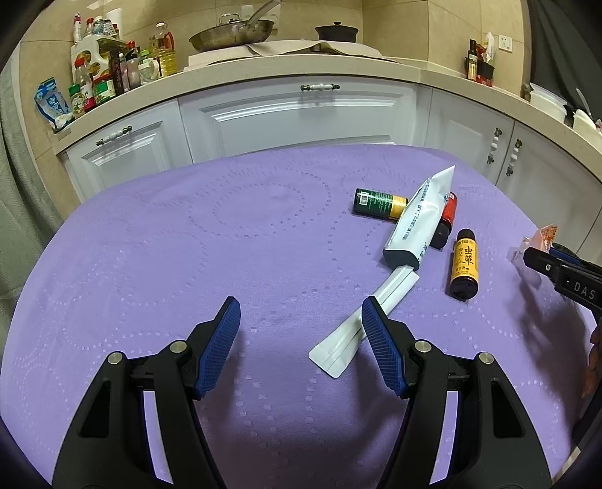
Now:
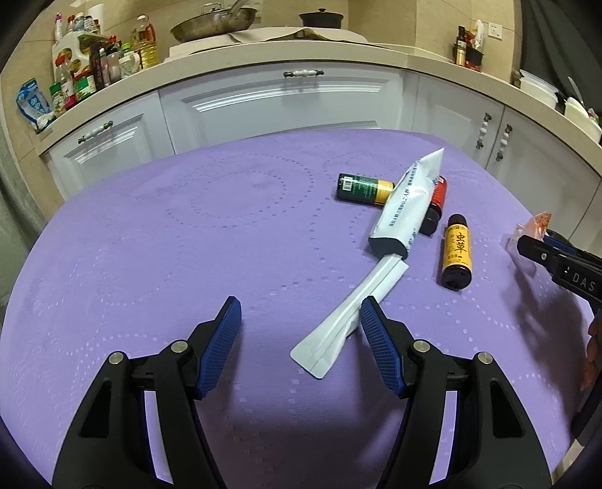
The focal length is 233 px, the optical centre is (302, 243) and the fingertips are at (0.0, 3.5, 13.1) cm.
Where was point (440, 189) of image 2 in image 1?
[451, 205]
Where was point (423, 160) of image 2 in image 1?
[435, 177]
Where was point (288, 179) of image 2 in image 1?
[306, 193]
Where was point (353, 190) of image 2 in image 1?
[369, 205]
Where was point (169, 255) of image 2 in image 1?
[191, 261]
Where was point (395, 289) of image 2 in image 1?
[406, 298]
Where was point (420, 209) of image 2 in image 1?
[431, 224]
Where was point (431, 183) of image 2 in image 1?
[442, 199]
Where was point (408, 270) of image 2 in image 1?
[418, 281]
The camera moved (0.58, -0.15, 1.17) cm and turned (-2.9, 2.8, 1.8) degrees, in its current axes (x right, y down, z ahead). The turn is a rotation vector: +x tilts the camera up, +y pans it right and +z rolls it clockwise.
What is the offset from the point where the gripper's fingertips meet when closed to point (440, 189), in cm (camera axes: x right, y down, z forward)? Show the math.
Same point in image 1: (451, 205)
Lens distortion: too large to triangulate
Depth ≈ 19.2 cm
Right of the camera ≈ 13.3 cm
Down from the camera ≈ -5.2 cm
Offset = (right, down, depth) - fingertips = (13.3, -5.2, 19.2) - (0.0, 3.5, 13.1) = (13.3, -8.7, 6.1) cm
Between the fingers? no
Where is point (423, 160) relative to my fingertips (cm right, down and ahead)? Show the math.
Same point in image 1: (435, 177)
Lens distortion: too large to triangulate
Depth ≈ 18.1 cm
Right of the camera ≈ 10.9 cm
Down from the camera ≈ -7.6 cm
Offset = (right, down, depth) - fingertips = (10.9, -7.6, 18.1) - (0.0, 3.5, 13.1) = (10.9, -11.1, 5.0) cm
Between the fingers? no
